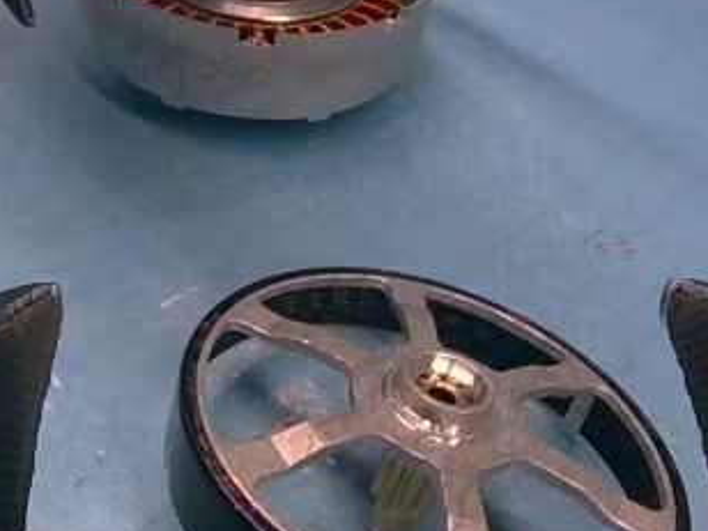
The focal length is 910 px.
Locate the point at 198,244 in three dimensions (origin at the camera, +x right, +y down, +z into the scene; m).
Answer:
(-0.037, -0.005, 0.212)

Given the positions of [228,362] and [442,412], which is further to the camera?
[228,362]

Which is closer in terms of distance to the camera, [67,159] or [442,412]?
[442,412]

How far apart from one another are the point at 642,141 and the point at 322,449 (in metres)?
0.18

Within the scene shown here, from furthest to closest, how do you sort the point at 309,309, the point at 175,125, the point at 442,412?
1. the point at 175,125
2. the point at 309,309
3. the point at 442,412

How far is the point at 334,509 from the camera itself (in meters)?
0.17

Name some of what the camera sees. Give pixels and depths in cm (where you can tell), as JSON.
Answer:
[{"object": "motor housing", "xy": [251, 8], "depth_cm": 22.1}, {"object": "spoked rotor", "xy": [428, 483]}]

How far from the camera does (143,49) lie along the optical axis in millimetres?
214

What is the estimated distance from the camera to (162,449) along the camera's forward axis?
0.576 feet

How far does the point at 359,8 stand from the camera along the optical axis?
234mm

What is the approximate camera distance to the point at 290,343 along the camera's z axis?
0.539 ft

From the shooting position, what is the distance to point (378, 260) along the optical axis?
0.729 feet

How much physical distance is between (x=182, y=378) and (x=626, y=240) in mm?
143

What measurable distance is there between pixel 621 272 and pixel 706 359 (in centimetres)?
14.3

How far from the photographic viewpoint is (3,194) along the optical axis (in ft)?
0.69

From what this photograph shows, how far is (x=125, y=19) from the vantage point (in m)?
0.21

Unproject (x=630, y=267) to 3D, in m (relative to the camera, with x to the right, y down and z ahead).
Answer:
(0.070, 0.000, 0.241)
